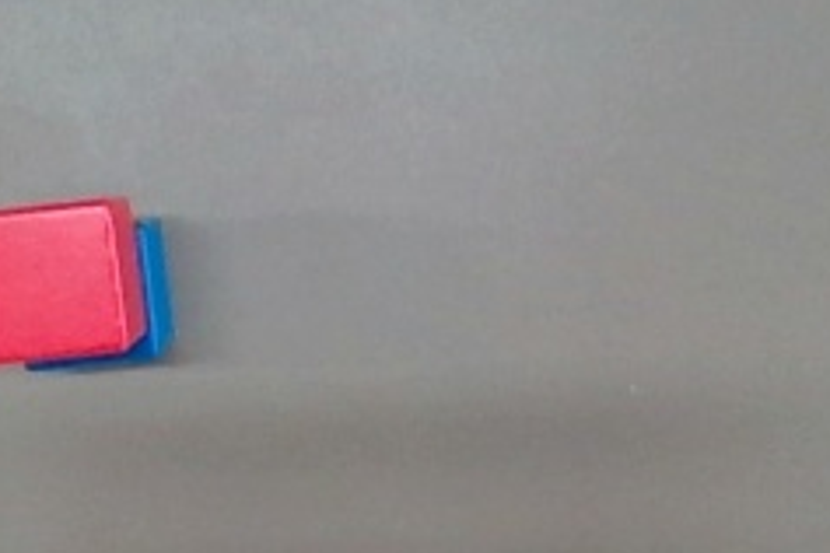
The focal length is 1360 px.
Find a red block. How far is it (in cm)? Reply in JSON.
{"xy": [57, 295], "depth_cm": 43.6}
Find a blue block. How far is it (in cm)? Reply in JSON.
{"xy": [152, 285], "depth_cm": 49.6}
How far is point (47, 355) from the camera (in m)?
0.441
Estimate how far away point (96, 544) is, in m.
0.547
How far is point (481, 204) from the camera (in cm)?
52.8
